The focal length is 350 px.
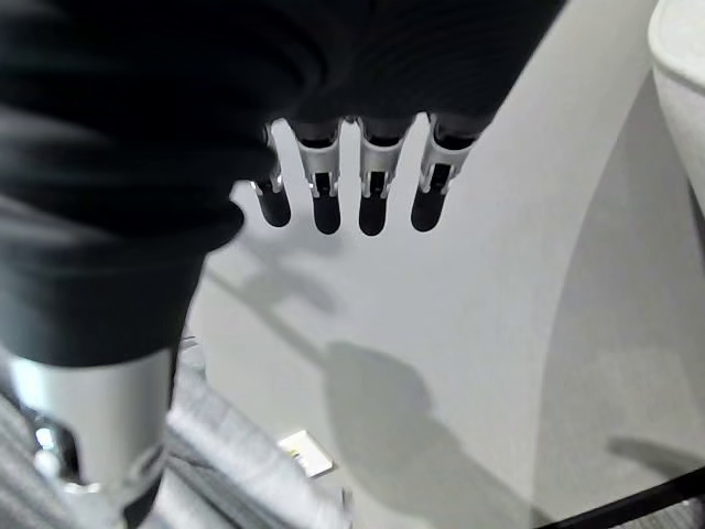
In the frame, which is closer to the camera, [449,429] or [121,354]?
[121,354]

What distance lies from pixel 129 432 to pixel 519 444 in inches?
21.64

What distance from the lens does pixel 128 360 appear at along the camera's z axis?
0.079m

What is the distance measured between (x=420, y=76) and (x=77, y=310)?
0.248 feet

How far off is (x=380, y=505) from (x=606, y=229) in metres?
0.524

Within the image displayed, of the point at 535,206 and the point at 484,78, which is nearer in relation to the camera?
the point at 484,78

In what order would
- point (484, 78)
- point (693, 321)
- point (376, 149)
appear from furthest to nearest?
1. point (693, 321)
2. point (376, 149)
3. point (484, 78)

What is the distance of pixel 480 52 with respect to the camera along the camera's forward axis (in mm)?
63

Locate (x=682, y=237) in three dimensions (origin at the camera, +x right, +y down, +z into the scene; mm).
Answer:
(393, -50, 392)

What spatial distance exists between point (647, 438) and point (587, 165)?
365 millimetres

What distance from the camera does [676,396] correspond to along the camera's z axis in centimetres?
43.4

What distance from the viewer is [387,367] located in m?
0.518

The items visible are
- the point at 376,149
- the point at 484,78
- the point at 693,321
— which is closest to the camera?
the point at 484,78

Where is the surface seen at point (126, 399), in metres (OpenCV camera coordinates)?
(-0.051, 0.029, 0.085)

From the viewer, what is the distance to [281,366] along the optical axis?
22.22 inches

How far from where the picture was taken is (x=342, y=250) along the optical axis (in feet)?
1.630

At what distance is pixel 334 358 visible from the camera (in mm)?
538

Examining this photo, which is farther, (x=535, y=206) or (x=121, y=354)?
(x=535, y=206)

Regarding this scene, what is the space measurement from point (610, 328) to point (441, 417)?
0.248m

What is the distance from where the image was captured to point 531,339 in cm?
46.1

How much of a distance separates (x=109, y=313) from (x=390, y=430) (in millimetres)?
541

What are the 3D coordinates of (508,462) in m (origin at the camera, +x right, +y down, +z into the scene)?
(0.250, 0.263, 0.507)

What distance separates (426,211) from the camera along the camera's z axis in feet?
0.598
